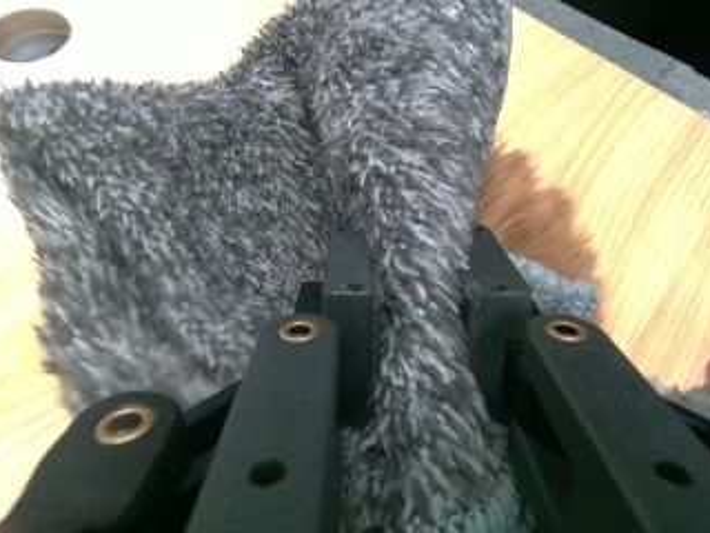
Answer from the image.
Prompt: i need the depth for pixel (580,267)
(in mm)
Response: Approximately 237mm.

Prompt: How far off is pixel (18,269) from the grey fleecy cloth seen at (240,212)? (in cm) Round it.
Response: Approximately 13cm.

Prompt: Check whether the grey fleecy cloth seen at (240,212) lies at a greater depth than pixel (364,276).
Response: Yes.

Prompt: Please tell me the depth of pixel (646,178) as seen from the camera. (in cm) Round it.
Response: Approximately 27cm.

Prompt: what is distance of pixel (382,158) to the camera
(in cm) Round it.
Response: Approximately 10cm.

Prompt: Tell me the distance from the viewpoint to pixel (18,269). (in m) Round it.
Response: Approximately 0.22m.

